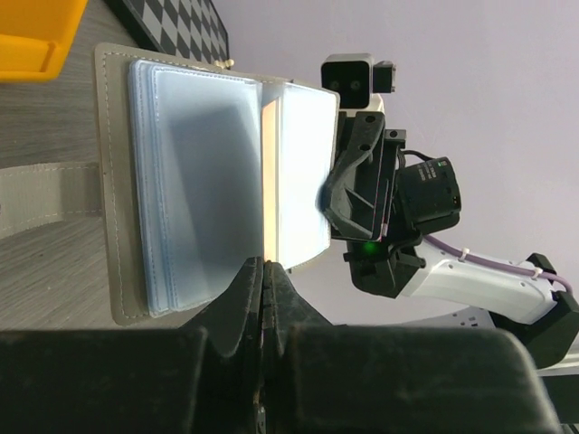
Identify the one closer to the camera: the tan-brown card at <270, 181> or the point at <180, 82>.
the point at <180, 82>
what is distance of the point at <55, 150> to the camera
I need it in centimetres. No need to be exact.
29 centimetres
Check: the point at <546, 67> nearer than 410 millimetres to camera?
no
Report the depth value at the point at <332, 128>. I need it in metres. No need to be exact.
0.24 metres
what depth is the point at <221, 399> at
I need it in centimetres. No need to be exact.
5 centimetres
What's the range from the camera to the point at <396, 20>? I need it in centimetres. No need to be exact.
74 centimetres
